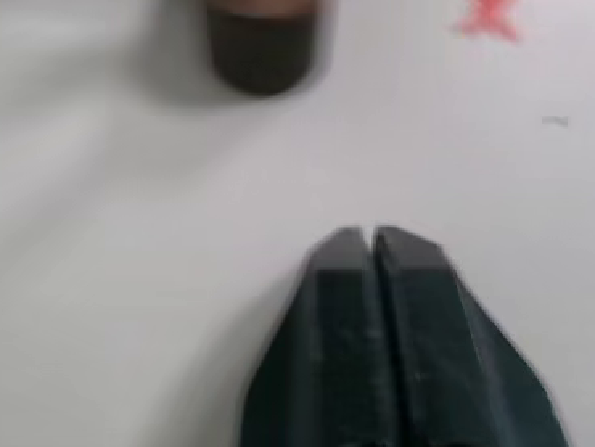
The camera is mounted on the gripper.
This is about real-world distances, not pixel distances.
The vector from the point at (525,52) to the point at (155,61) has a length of 78 millimetres.
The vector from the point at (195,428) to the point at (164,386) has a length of 8 millimetres.
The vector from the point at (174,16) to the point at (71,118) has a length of 30 millimetres.
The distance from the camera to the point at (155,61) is 126 millimetres.
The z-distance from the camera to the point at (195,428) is 91 millimetres.
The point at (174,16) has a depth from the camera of 128 millimetres.
